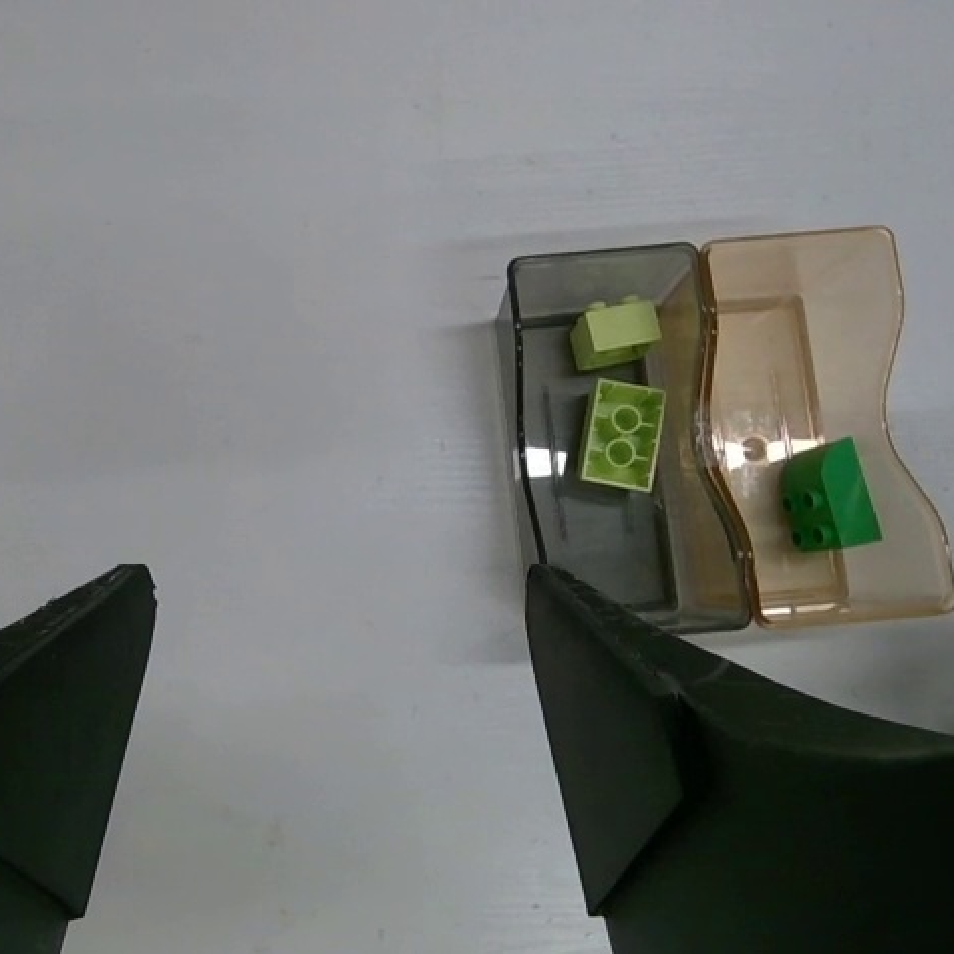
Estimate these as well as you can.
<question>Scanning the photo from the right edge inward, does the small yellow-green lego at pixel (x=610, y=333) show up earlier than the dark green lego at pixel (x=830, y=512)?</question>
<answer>no</answer>
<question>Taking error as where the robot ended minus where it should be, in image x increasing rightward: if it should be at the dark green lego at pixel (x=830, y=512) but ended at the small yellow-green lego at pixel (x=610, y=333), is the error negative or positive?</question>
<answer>negative</answer>
